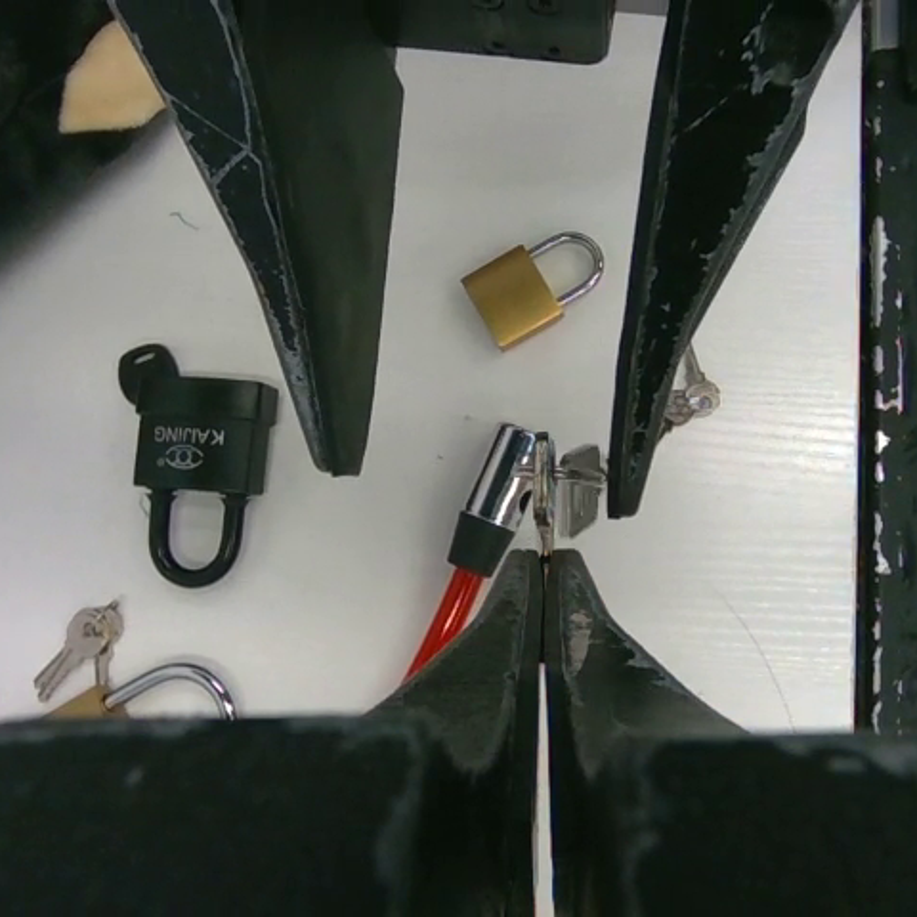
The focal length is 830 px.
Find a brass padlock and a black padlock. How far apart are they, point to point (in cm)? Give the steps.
Brass padlock: at (518, 304), depth ≈ 35.0 cm
Black padlock: at (203, 415), depth ≈ 34.3 cm
Offset in the image plane ≈ 13.9 cm
Depth offset = 35.0 - 34.3 = 0.7 cm
Total distance = sqrt(offset in the image plane^2 + depth offset^2) = sqrt(13.9^2 + 0.7^2) = 13.9 cm
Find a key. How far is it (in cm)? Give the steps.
Location: (86, 631)
Opposite edges: (36, 684), (103, 617)
Span in pixels = sqrt((103 - 36)^2 + (684 - 617)^2) = 95 px
True span ≈ 4.3 cm
Distance = focal length * true span / span in pixels = 830 * 4.3 / 95 = 37.6 cm
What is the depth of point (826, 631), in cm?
32.4
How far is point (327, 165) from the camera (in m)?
0.12
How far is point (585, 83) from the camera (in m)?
0.37
